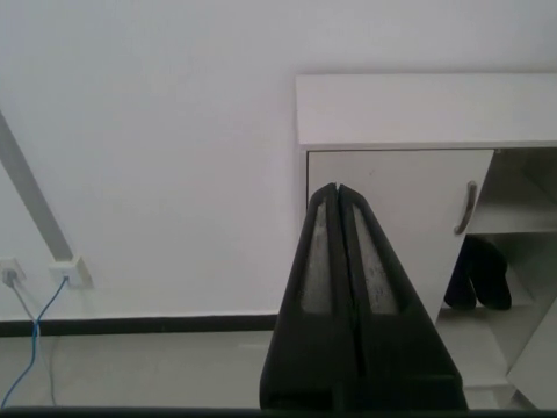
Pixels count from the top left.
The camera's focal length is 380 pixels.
### Between the cabinet @ (458, 110) and the bare shelf @ (522, 215), which is nearer the lens?
the cabinet

### From where the camera stands, is the spot at (129, 355) or the shut door @ (395, 221) closer?
the shut door @ (395, 221)

### Tell me how far into the scene the spot at (166, 346) sits, measured from the camera.
103 centimetres

### Is the spot at (51, 94) or the spot at (411, 83) the nearer one?
the spot at (411, 83)

